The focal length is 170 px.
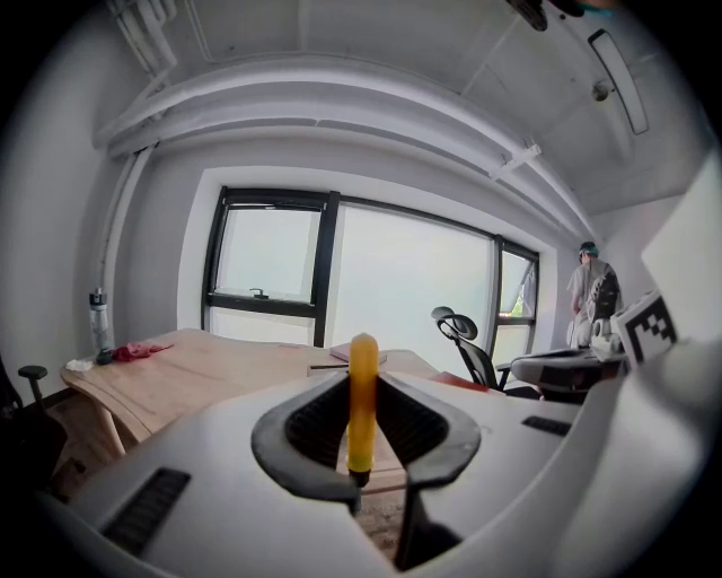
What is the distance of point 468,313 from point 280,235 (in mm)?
1832

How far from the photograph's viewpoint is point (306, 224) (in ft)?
4.062

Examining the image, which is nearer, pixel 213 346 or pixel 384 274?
pixel 213 346

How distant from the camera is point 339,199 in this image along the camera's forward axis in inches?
47.03

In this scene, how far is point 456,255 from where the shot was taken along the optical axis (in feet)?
4.874

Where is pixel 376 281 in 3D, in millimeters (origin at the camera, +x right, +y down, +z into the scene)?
(128, -57, 1347)

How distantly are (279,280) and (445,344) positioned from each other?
154.9 cm

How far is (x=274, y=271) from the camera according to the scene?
120.9cm

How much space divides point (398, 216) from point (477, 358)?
47.99 inches

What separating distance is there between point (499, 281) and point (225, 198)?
2.644 metres

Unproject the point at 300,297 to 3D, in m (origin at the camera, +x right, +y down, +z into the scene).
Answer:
(-0.446, 0.065, 1.237)

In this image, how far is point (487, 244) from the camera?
1.560 m

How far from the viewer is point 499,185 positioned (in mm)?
1040

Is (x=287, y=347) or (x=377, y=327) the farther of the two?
(x=377, y=327)

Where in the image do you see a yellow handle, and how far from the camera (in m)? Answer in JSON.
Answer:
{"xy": [362, 399], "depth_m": 0.095}

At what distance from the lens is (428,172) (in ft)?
3.409

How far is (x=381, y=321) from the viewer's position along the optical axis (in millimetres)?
1353

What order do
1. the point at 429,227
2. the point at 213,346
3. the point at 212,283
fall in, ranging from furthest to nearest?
the point at 429,227
the point at 212,283
the point at 213,346
